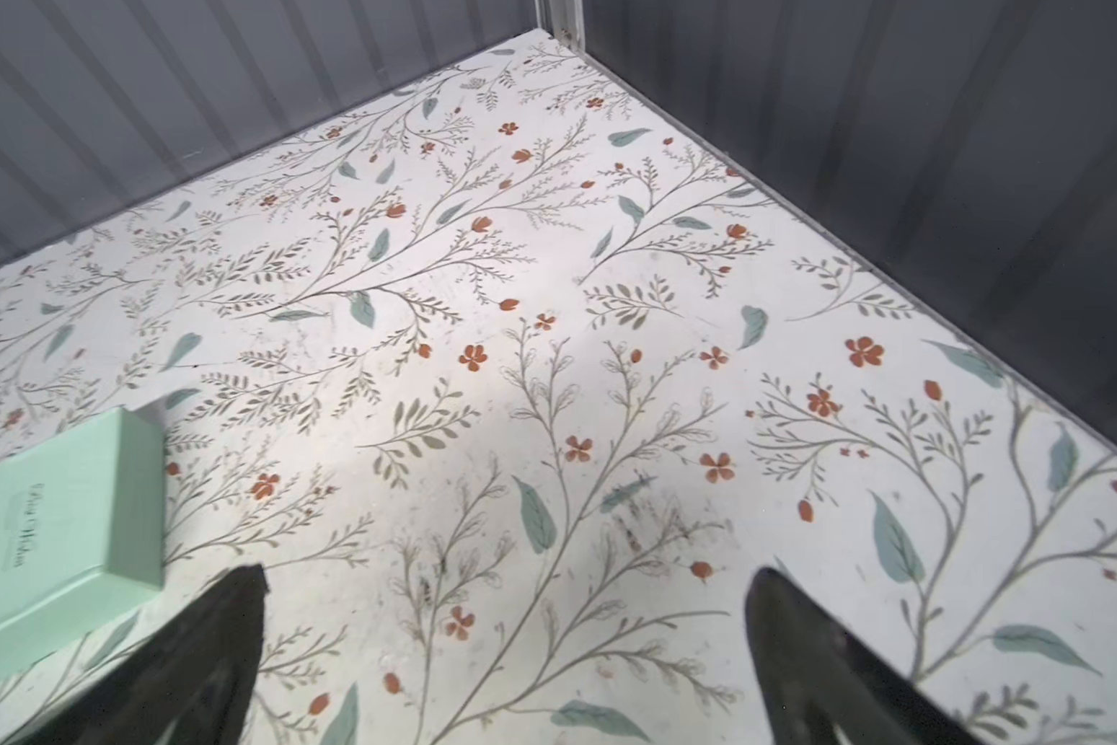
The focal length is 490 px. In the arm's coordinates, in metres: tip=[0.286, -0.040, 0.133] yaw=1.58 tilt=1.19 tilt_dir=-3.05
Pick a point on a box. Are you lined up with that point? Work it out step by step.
Box: at (47, 557)
Where the gripper would land if lowered straight down: (571, 682)
Error right in the image ≈ -0.226 m
Error up in the image ≈ 0.041 m
Image right, in the arm's axes = (cos(yaw), sin(yaw)) = (cos(1.58), sin(1.58)) = (-0.009, 1.000)
Image up, in the arm's axes = (-sin(yaw), cos(yaw)) = (-1.000, -0.009)
Move = error right × image right + error up × image up = -0.226 × (-0.009, 1.000) + 0.041 × (-1.000, -0.009) = (-0.039, -0.226) m
Goal = tip + move = (0.286, -0.040) + (-0.039, -0.226) = (0.247, -0.266) m
Length of the move = √((-0.039)² + (-0.226)²) = 0.229 m
Lined up (within 0.02 m)? 0.229 ≥ 0.02, so no
